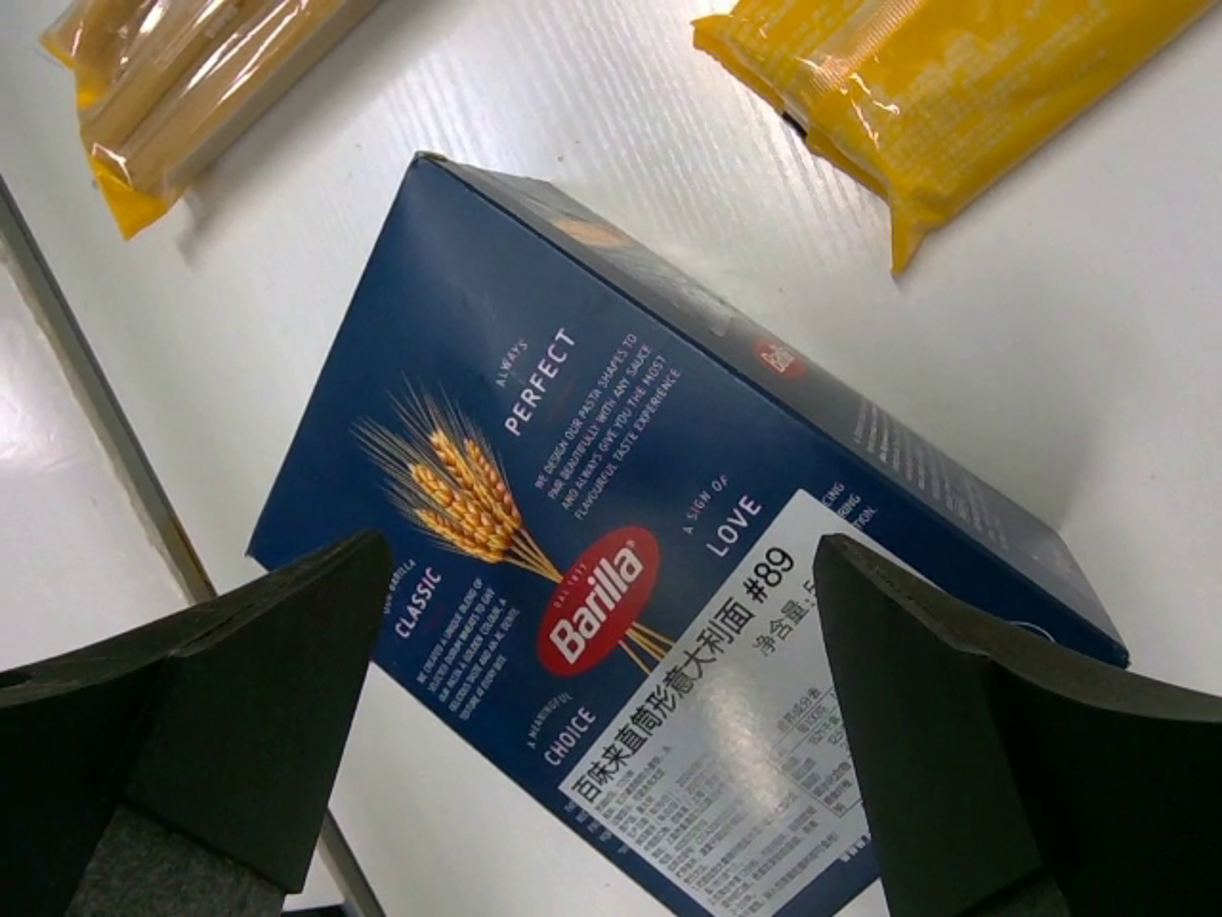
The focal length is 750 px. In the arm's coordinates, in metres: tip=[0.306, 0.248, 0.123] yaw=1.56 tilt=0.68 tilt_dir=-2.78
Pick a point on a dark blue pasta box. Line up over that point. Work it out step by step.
Dark blue pasta box: at (604, 472)
Going straight down, the gripper lands at: (639, 506)
Gap right in the image ≈ -0.009 m
Gap up in the image ≈ 0.007 m
Image right, in the arm's axes = (cos(yaw), sin(yaw)) = (cos(1.56), sin(1.56)) = (0.011, 1.000)
Image up, in the arm's axes = (-sin(yaw), cos(yaw)) = (-1.000, 0.011)
Move = gap right · image right + gap up · image up = -0.009 · (0.011, 1.000) + 0.007 · (-1.000, 0.011) = (-0.007, -0.009) m
Target = tip + move = (0.306, 0.248) + (-0.007, -0.009) = (0.299, 0.239) m
Distance to move = √((-0.007)² + (-0.009)²) = 0.011 m
Lined up already (within 0.02 m)? 0.011 < 0.02, so yes
